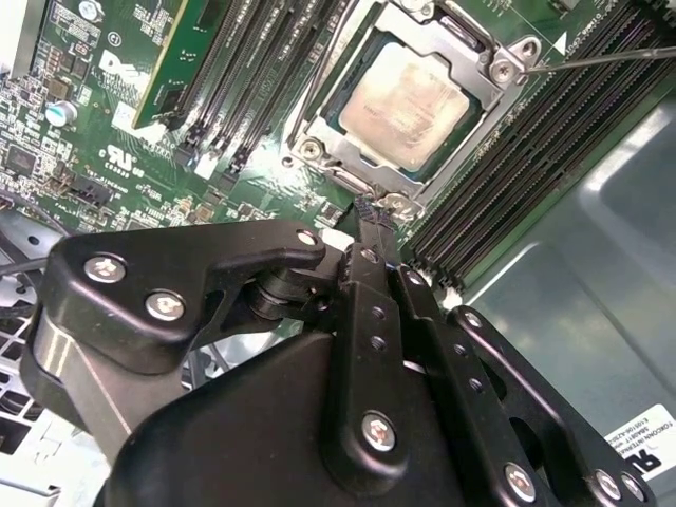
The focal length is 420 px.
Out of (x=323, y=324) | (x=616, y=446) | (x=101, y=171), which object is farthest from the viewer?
(x=101, y=171)

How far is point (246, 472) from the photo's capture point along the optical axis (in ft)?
0.176

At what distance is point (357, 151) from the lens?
0.180m

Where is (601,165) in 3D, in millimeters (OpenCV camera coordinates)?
(122, -40, 190)

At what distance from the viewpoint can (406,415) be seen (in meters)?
0.068

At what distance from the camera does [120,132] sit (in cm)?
18.3

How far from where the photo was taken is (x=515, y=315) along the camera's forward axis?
0.637 feet

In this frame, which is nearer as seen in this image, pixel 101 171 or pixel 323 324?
pixel 323 324

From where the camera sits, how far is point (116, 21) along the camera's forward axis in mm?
159

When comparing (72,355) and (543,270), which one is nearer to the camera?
(72,355)

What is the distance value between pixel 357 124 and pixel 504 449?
136 mm

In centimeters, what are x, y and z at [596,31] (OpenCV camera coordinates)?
(10.1, -8.6, 16.1)

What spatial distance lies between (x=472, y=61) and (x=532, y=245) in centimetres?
9.4

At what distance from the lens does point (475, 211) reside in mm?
202

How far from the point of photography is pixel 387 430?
0.063 m

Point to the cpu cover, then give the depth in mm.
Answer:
(339, 170), 187 mm

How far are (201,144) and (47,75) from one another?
0.222 feet

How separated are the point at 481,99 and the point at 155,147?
141mm

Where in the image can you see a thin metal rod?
(601, 58)
